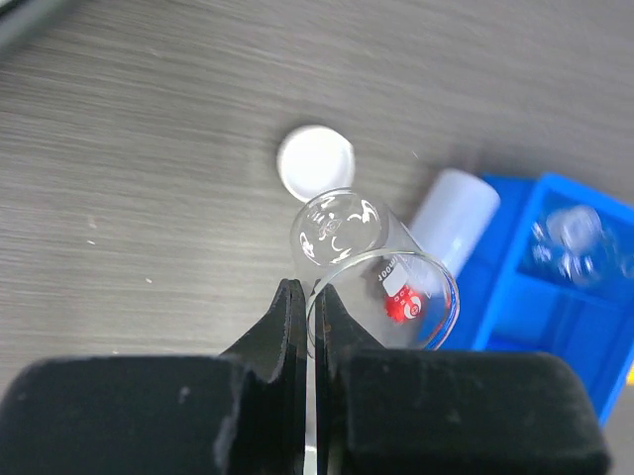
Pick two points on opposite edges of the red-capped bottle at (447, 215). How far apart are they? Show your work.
Actual size ≈ 5.9 cm
Opposite edges: (424, 201), (480, 235)
Apparent size = √((480 - 424)² + (235 - 201)²) = 66 px
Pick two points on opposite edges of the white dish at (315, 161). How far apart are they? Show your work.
Actual size ≈ 6.9 cm
Opposite edges: (278, 173), (353, 146)
Apparent size = √((353 - 278)² + (173 - 146)²) = 80 px
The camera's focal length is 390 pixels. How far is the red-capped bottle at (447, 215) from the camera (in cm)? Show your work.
Distance = focal length · actual size / apparent size = 390 · 5.9 / 66 = 34.9 cm
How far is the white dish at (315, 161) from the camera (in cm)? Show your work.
Distance = focal length · actual size / apparent size = 390 · 6.9 / 80 = 33.6 cm
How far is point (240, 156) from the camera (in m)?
0.34
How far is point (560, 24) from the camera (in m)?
0.39
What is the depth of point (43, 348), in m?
0.33
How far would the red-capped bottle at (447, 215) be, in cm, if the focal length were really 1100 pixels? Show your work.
Distance = focal length · actual size / apparent size = 1100 · 5.9 / 66 = 98.3 cm
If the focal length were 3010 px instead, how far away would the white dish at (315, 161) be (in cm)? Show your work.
Distance = focal length · actual size / apparent size = 3010 · 6.9 / 80 = 259.6 cm
